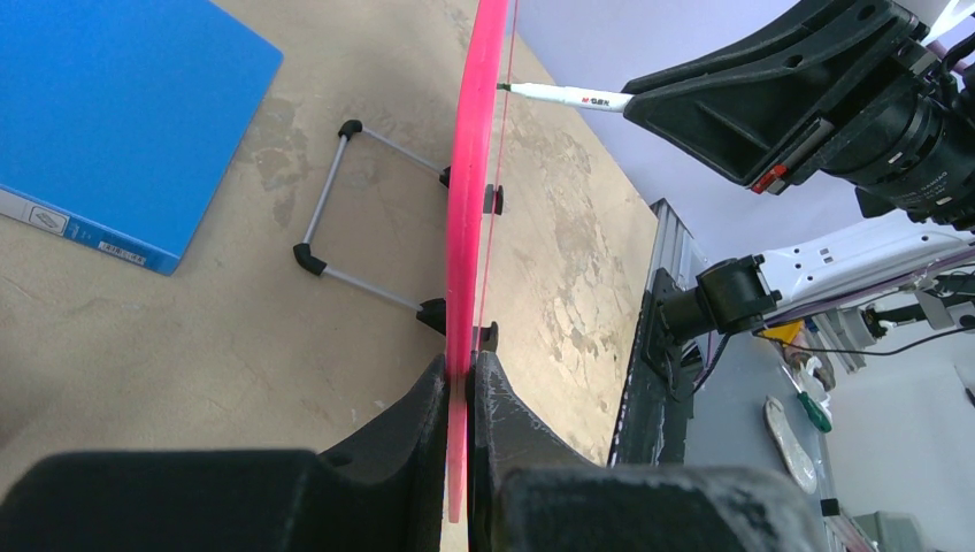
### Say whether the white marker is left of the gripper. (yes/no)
No.

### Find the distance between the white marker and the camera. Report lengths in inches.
10.5 inches.

